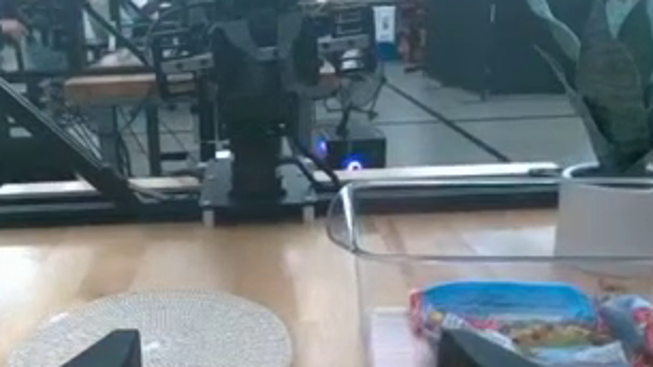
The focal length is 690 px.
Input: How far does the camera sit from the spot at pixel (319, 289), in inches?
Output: Relative to the camera, the spot at pixel (319, 289) sits at a depth of 22.5 in.
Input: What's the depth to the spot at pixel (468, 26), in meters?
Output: Looking through the camera, the spot at pixel (468, 26) is about 4.836 m away.
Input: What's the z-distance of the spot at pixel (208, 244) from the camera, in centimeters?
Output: Relative to the camera, the spot at pixel (208, 244) sits at a depth of 66.8 cm.
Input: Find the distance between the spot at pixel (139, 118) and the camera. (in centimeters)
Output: In this image, the depth of the spot at pixel (139, 118) is roughly 221.4 cm.
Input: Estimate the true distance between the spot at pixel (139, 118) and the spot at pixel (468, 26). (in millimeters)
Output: Between the spot at pixel (139, 118) and the spot at pixel (468, 26), the distance is 3136 mm.
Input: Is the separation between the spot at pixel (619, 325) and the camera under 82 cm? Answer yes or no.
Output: Yes
